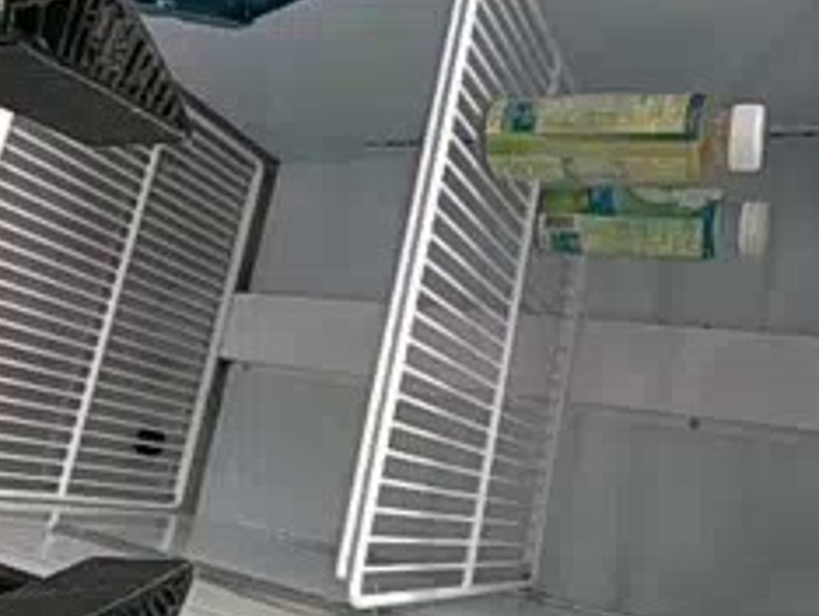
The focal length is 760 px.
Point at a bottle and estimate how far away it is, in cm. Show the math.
Pixel: (663, 141)
Opposite edges: (484, 140), (764, 140)
Size in pixels = 764 - 484 = 280 px
Actual size ≈ 17.6 cm
Distance from the camera = focal length × actual size / size in pixels = 760 × 17.6 / 280 = 47.8 cm
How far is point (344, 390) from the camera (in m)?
0.885
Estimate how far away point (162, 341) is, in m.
0.874
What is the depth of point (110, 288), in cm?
79.9
